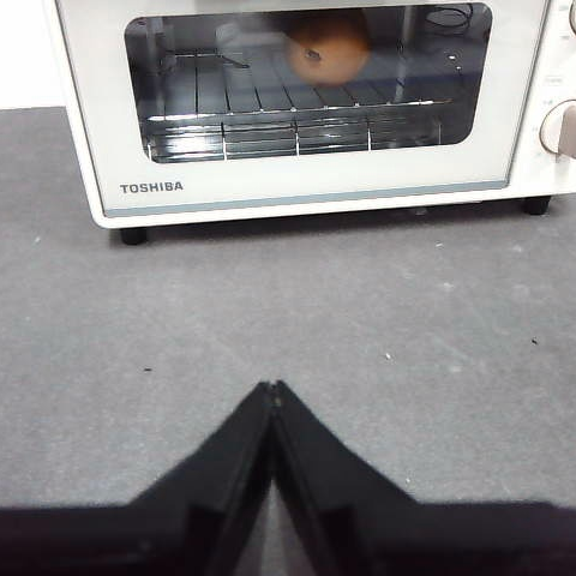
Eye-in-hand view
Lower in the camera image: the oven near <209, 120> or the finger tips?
the finger tips

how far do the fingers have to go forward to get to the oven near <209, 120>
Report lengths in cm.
26.5

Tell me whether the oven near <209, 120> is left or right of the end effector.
left

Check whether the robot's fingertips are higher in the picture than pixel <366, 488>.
yes

